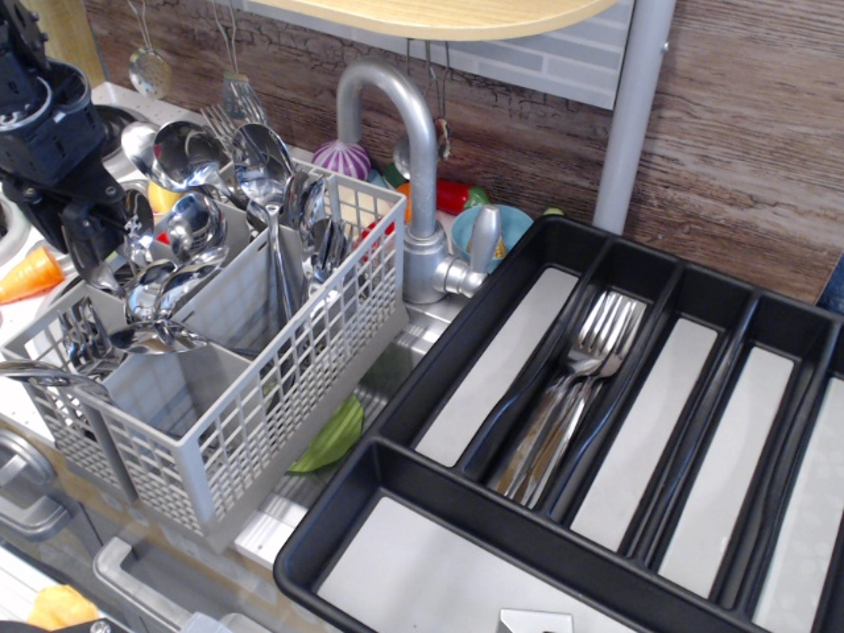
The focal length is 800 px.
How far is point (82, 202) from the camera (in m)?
0.431
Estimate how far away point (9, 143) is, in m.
0.406
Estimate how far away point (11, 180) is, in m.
0.447
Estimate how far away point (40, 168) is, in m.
0.413
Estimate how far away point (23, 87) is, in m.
0.382
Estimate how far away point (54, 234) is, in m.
0.474
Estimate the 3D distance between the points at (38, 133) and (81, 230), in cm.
5.7
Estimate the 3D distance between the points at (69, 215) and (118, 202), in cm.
3.5
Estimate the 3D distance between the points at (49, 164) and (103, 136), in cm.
3.8
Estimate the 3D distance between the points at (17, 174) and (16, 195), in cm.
1.9
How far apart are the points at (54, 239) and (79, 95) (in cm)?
9.9
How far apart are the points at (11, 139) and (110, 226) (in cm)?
6.4
